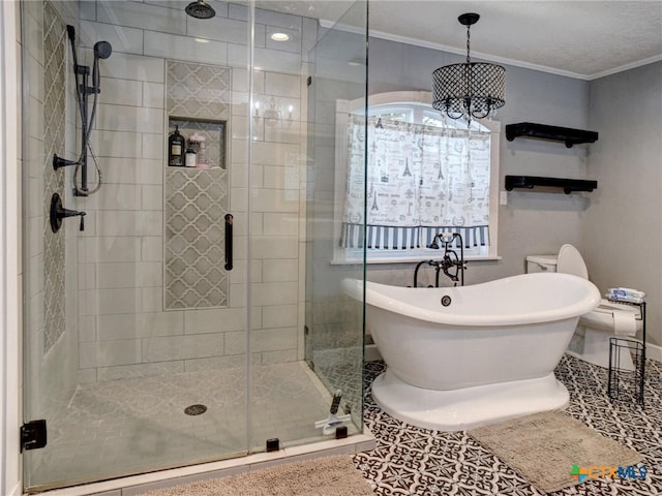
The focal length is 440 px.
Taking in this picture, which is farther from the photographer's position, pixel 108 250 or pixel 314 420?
pixel 108 250

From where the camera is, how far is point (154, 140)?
2.72 m

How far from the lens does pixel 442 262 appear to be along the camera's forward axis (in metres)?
3.29

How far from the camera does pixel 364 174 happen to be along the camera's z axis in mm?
2324

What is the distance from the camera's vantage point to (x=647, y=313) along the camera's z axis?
369 centimetres

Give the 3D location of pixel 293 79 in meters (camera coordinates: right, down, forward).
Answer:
(-0.25, -1.12, 2.94)

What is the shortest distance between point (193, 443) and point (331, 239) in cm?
136

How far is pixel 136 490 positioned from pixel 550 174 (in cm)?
397

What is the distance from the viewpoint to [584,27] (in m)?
3.12

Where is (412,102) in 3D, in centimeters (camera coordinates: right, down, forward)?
(63, -113, 347)

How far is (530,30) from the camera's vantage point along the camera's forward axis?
319cm

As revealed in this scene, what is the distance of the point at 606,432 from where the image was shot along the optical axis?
94.0 inches

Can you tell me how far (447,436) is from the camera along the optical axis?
2338 millimetres

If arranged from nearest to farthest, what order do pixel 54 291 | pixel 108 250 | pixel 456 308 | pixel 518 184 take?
pixel 54 291 < pixel 108 250 < pixel 456 308 < pixel 518 184

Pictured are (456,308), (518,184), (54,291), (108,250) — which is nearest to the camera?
(54,291)

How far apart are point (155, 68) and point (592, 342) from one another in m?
3.67

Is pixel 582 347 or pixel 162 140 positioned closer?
pixel 162 140

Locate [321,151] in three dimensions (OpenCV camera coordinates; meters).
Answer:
(-0.06, -0.63, 2.89)

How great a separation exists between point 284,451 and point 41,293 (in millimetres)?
1311

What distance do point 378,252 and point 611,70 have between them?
271 centimetres

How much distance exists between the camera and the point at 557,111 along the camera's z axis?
4074mm

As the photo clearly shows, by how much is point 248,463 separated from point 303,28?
8.60 feet
